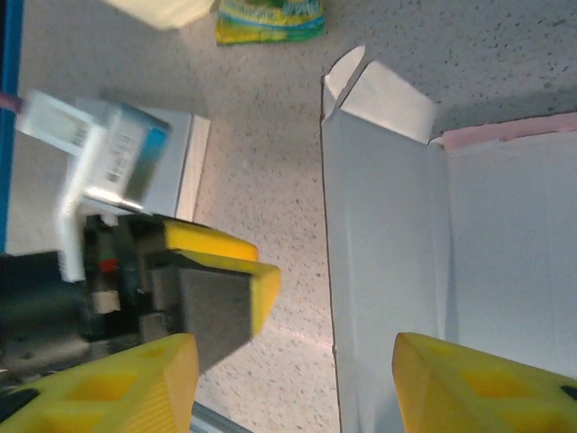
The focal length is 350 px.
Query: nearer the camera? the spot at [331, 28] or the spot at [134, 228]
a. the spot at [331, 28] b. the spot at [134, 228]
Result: b
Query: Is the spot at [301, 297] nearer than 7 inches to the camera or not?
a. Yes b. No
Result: b
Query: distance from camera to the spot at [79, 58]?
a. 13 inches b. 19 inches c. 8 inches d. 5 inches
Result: b
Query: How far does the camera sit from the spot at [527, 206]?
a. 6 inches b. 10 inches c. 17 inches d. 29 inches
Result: b
